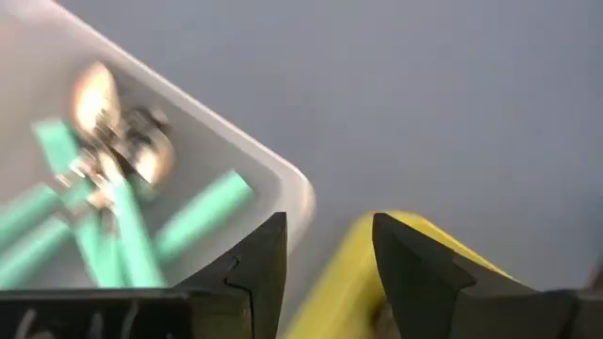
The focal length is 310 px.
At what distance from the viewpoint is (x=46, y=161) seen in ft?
0.671

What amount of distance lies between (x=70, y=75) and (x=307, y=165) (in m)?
0.176

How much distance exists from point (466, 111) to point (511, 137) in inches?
1.89

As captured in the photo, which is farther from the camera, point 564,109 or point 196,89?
point 564,109

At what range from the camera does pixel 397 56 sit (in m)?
0.245

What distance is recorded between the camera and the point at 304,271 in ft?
0.780

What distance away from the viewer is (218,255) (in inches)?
8.91

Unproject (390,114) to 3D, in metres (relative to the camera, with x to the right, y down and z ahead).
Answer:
(0.069, -0.047, 0.245)

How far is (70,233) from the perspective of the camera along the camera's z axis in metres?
0.195

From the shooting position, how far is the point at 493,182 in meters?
0.261

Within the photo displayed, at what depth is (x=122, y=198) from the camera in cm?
19.4

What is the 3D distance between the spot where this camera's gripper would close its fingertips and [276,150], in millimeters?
130

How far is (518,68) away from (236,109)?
24.4 centimetres

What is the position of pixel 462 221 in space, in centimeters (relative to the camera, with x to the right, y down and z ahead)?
(13.5, 4.2, 25.9)

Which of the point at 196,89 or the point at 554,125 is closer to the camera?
the point at 196,89

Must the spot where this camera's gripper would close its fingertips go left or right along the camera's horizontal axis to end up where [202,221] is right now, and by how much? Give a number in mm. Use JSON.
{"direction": "left", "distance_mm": 80}

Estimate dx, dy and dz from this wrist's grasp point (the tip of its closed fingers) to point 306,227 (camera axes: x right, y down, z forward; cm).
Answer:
(-0.8, 2.3, 12.7)

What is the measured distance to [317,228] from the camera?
238mm

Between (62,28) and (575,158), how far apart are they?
426 mm

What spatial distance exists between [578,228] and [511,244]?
0.235ft

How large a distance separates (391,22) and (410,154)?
0.108m

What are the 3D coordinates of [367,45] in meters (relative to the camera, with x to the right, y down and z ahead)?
(0.050, -0.101, 0.240)

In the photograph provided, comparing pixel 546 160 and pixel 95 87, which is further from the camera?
pixel 546 160

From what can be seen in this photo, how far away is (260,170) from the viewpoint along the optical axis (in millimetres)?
229

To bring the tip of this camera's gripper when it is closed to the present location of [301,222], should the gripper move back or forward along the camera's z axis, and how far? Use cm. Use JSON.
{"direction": "forward", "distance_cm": 12.6}
